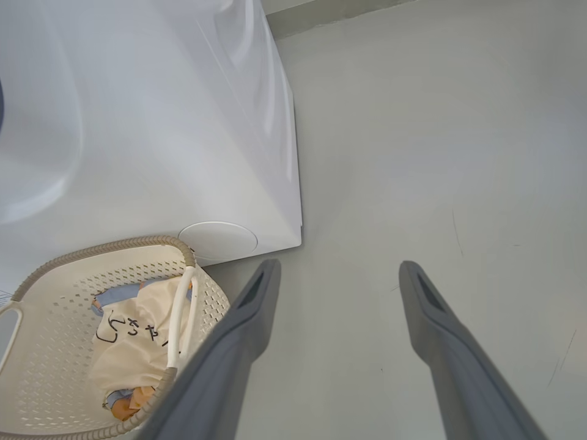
Prompt: Work out how far point (190,74) is from point (341,72). (in cm) Roughly is fine.
Response: 54 cm

Prompt: At what distance from the camera does point (288,131) appear? (in cm) Roughly is fine.
Response: 54 cm

Prompt: Does point (341,72) or point (190,74) sit farther from the camera?
Response: point (341,72)

Prompt: does point (170,18) sit closer to the lens than point (62,277) does
Response: yes

Prompt: Any idea how far point (288,131) is from point (124,56)? (in cm) Roughly is fine.
Response: 34 cm

Prompt: What depth would a depth sensor at the camera report for point (386,201)? (in cm) Roughly is fine.
Response: 47 cm

Prompt: I'd like to know the distance between point (62,277) and point (170,18). (in cm) Roughly is fine.
Response: 41 cm

